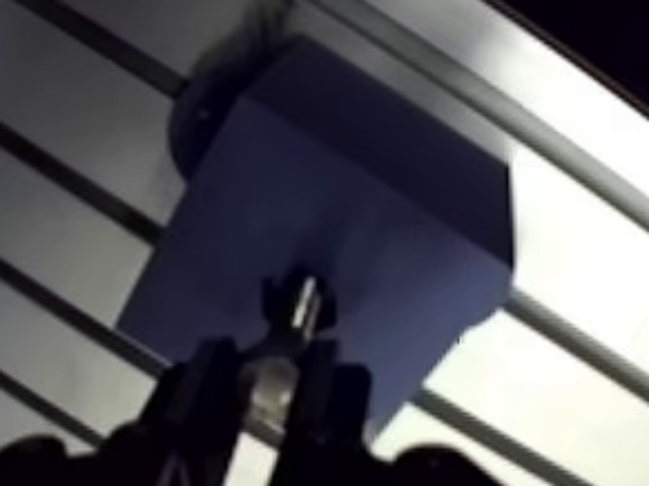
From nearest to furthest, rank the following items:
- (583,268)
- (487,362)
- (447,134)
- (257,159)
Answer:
(257,159) < (447,134) < (583,268) < (487,362)

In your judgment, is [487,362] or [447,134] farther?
[487,362]

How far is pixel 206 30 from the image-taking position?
0.836 feet

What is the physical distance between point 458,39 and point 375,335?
0.093m

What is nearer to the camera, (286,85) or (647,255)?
(286,85)

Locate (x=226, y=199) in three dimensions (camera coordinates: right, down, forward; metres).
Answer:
(-0.023, -0.010, 0.198)

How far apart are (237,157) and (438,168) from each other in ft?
0.181

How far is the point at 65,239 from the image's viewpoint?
0.972 feet

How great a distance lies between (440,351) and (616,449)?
125 millimetres

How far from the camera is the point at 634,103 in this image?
0.245 meters

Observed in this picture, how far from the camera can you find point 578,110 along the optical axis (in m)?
0.243

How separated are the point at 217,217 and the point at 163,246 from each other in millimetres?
17

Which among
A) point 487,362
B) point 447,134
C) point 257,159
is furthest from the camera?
point 487,362

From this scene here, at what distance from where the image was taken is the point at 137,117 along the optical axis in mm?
272

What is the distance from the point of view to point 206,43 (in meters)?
0.256

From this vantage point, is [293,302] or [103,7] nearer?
[293,302]

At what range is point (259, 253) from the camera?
20.3 centimetres

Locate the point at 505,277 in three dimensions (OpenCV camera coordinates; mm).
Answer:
(42, 8, 194)

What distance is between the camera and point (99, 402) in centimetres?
32.6

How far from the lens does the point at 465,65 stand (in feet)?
0.802

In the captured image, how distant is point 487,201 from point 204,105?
9.1 cm

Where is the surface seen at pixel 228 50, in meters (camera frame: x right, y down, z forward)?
(-0.030, -0.059, 0.256)
